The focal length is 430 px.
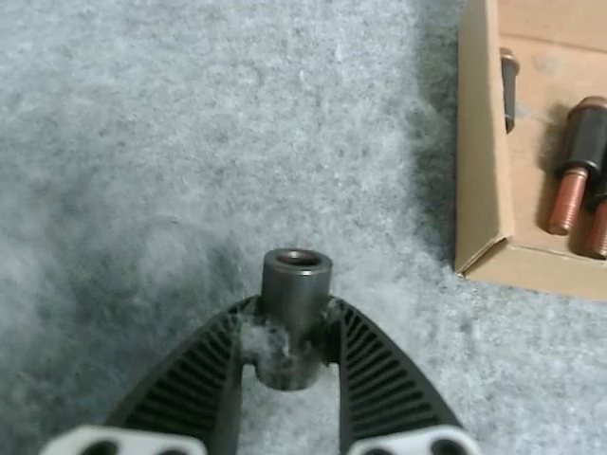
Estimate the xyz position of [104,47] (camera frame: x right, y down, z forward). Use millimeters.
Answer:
(-105, -90, 214)

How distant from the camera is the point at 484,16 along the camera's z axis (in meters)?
0.199

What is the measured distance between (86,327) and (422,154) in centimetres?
16.0

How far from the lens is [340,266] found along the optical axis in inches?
6.94

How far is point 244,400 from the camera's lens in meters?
0.152

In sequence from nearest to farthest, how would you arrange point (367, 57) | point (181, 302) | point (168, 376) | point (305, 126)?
1. point (168, 376)
2. point (181, 302)
3. point (305, 126)
4. point (367, 57)

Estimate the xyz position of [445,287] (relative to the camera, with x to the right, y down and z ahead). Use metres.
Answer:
(0.054, 0.025, 0.177)

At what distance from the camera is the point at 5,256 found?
16.4 centimetres

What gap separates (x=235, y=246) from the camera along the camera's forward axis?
0.175m

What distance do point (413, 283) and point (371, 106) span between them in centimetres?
9.4

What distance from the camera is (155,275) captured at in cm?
16.6

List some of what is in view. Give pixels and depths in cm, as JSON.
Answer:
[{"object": "dark sleeve", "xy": [296, 285], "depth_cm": 11.0}, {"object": "cardboard box", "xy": [484, 142], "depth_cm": 17.1}]

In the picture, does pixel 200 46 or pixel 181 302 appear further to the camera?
pixel 200 46

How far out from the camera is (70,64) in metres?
0.207

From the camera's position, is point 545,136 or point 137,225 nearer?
point 137,225

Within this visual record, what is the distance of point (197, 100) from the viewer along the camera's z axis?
0.206 m

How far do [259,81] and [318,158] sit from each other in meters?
0.053

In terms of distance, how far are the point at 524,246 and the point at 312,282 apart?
81 mm
